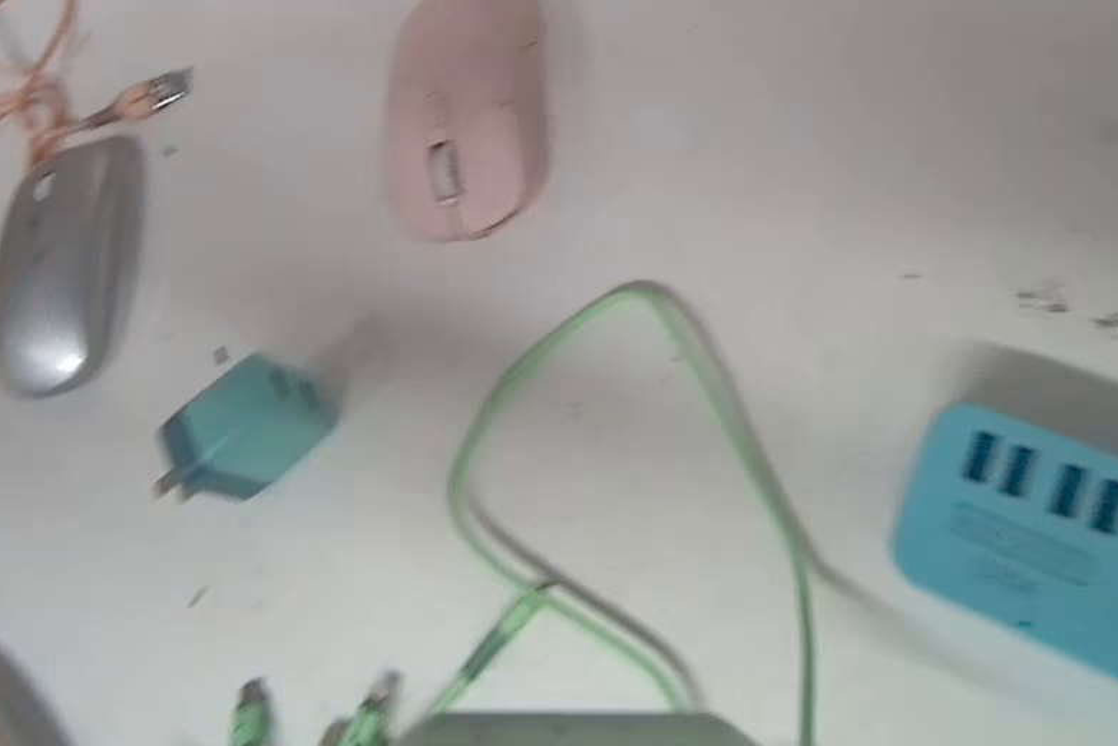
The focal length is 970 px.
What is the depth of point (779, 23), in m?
0.35
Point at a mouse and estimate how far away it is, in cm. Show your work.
Location: (463, 116)
Edge pixels: (388, 108), (544, 104)
Size in the image = √((544 − 388)² + (108 − 104)²) = 156 px
Physical size ≈ 5.9 cm
Distance = focal length × physical size / size in the image = 970 × 5.9 / 156 = 36.7 cm
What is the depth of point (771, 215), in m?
0.33
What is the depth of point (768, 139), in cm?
34.1
